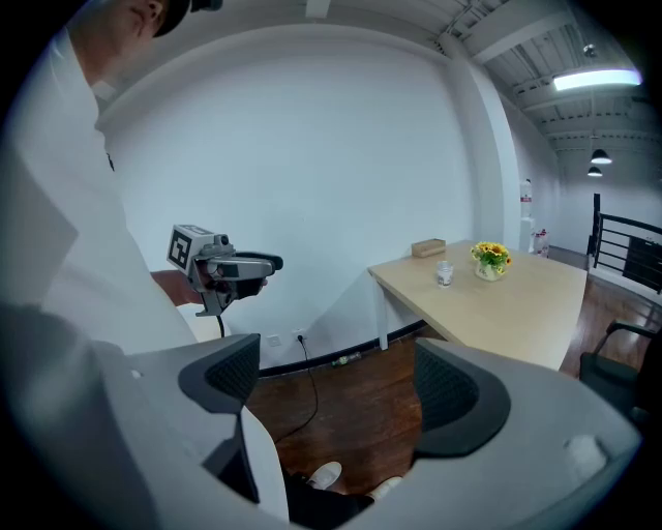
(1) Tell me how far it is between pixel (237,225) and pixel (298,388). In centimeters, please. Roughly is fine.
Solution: 124 centimeters
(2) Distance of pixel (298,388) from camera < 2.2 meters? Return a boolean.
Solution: true
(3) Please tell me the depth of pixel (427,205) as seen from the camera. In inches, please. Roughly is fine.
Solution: 40 inches
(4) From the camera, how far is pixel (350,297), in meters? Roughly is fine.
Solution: 1.08 meters
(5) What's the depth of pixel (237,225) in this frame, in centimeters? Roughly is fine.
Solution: 83 centimeters
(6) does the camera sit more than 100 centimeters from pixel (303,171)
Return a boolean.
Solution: false
